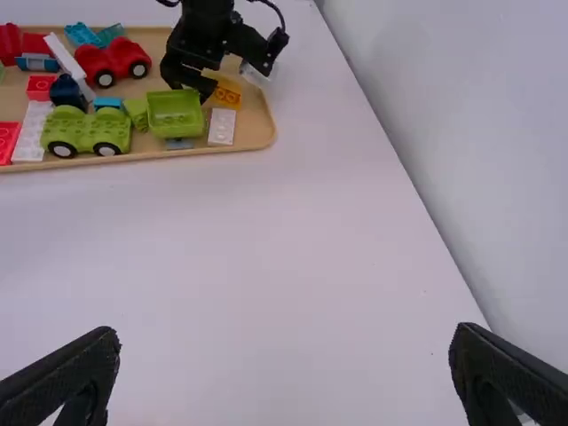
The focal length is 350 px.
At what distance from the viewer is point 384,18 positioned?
1.806 ft

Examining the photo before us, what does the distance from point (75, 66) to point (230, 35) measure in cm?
20.2

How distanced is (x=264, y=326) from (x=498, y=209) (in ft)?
0.980

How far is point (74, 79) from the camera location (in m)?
0.431

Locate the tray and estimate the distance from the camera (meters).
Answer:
(262, 131), 0.493 meters

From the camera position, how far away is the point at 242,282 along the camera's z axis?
0.377 m

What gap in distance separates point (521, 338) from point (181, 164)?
17.87 inches

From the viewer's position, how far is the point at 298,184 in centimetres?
46.2

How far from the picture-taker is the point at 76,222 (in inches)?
14.85

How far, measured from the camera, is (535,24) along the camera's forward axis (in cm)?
33.8

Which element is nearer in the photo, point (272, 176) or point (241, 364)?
point (241, 364)

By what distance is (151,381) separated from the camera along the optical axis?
0.313 m

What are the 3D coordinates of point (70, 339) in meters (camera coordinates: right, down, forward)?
(-0.198, 0.113, 0.318)

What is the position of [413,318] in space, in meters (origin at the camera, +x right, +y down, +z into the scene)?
(0.145, 0.114, 0.392)

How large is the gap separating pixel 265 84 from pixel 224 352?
40.7 cm

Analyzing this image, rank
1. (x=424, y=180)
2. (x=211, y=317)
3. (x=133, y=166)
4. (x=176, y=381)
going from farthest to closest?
(x=424, y=180), (x=133, y=166), (x=211, y=317), (x=176, y=381)

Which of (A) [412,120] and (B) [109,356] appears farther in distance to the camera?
(A) [412,120]

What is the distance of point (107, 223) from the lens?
1.260 feet
